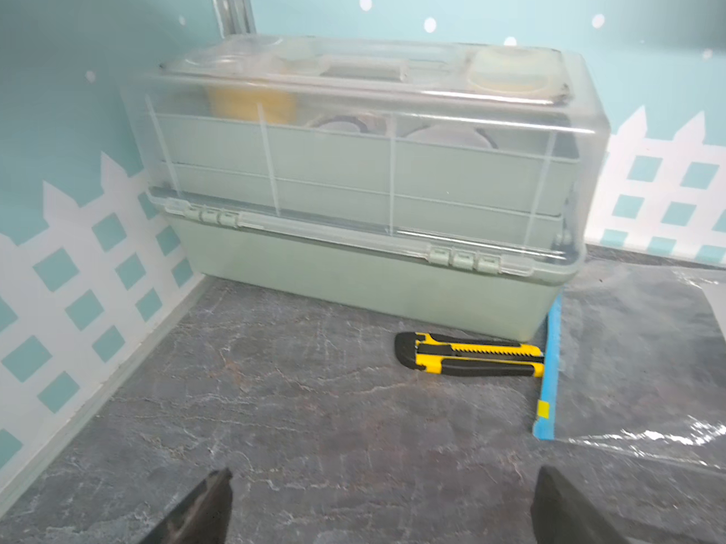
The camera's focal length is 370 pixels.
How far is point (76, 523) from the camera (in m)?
0.27
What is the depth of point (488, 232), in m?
0.29
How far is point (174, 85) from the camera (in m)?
0.31
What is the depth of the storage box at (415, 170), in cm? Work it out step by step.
Physical span ~ 39.0 cm
Edges: (129, 114), (588, 205)
Apparent span = sqrt((588 - 129)**2 + (205 - 114)**2) = 468 px
Depth = focal length * physical span / apparent span = 370 * 39.0 / 468 = 30.8 cm
